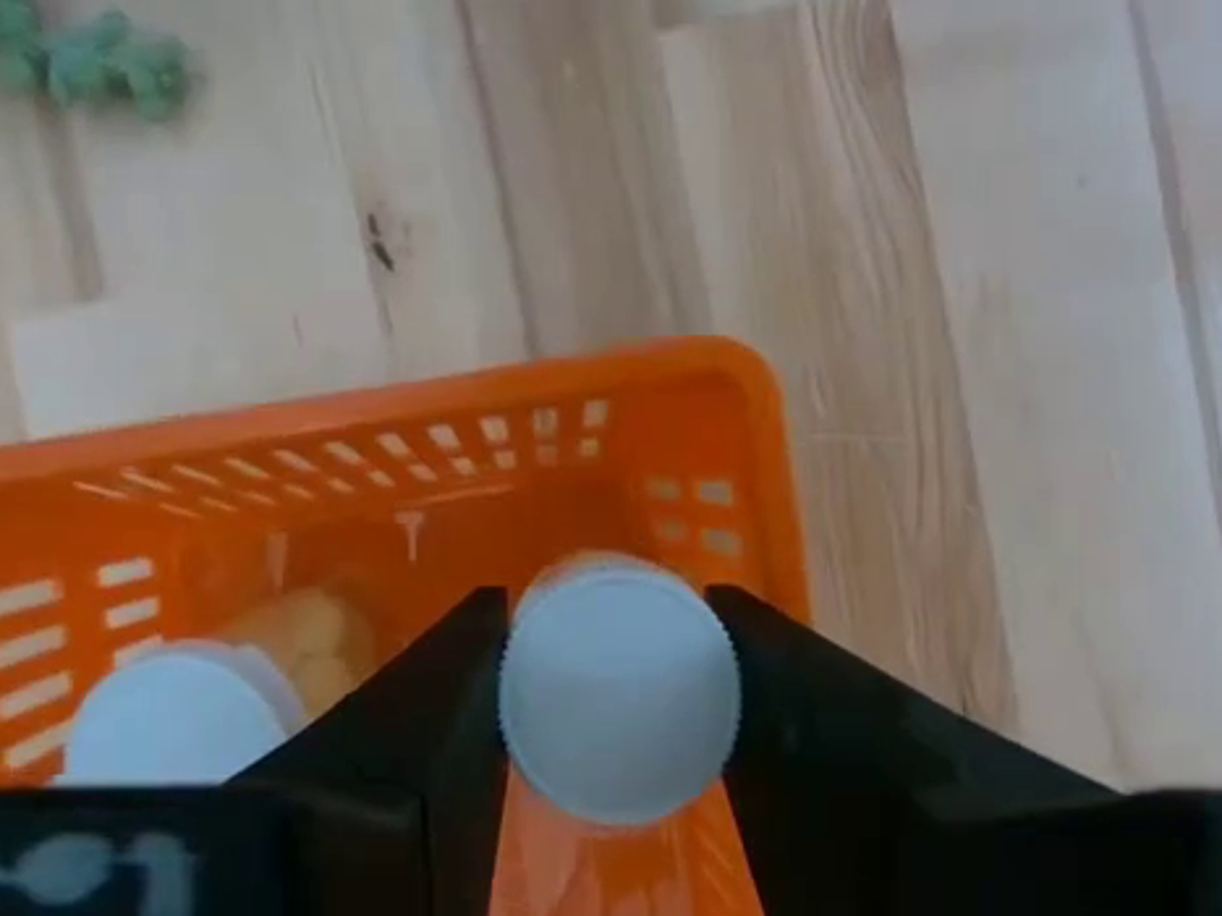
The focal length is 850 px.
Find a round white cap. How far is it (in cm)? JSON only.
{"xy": [613, 687], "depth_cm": 8.7}
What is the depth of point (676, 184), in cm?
15.9
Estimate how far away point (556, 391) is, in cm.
10.1
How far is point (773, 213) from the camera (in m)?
0.159
